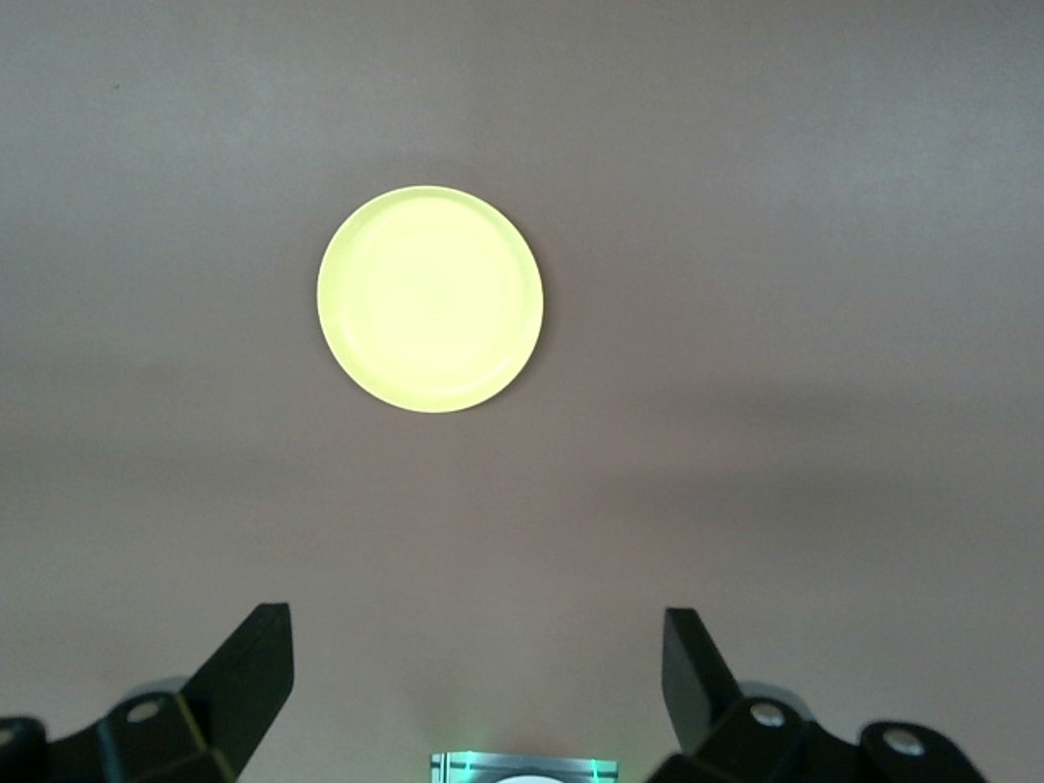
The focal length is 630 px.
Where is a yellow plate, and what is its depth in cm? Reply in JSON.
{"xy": [429, 297], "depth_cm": 53.1}
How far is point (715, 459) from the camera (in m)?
0.563
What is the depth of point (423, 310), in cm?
53.3
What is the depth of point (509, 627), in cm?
60.5
